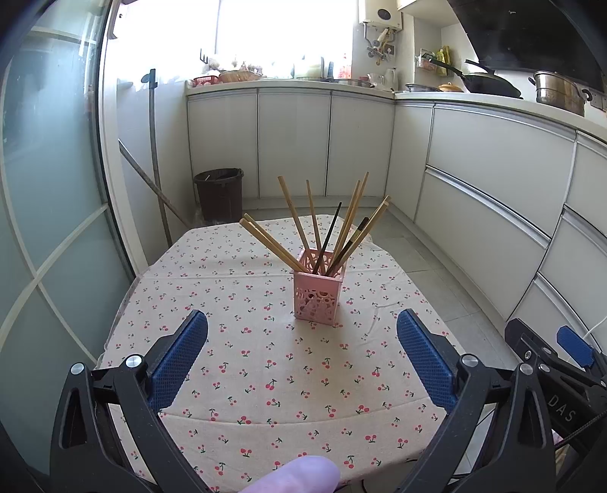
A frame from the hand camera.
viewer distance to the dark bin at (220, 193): 103.8cm
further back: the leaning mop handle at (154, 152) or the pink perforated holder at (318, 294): The leaning mop handle
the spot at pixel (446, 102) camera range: 73.2cm
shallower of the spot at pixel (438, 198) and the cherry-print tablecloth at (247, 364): The cherry-print tablecloth at (247, 364)
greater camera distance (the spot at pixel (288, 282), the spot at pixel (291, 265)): The spot at pixel (288, 282)
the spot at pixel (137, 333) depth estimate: 32.2cm
